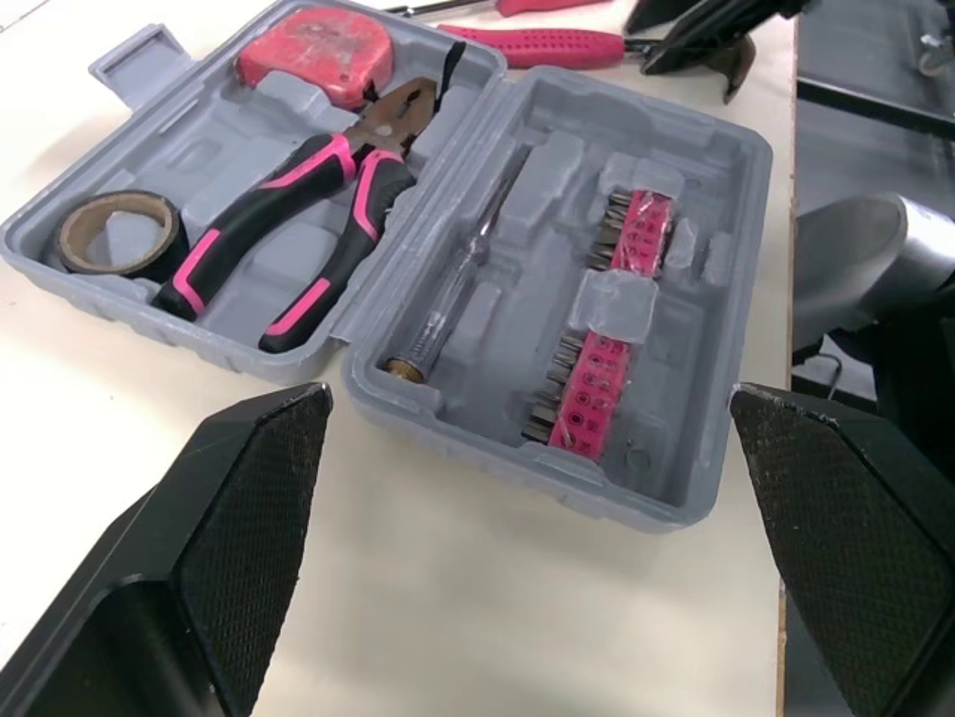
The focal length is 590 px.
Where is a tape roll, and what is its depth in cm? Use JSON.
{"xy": [81, 224], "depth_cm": 21.0}
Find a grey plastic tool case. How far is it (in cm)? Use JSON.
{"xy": [203, 135], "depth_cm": 24.3}
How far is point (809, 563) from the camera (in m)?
0.078
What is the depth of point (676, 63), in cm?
32.0
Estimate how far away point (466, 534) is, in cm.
17.1
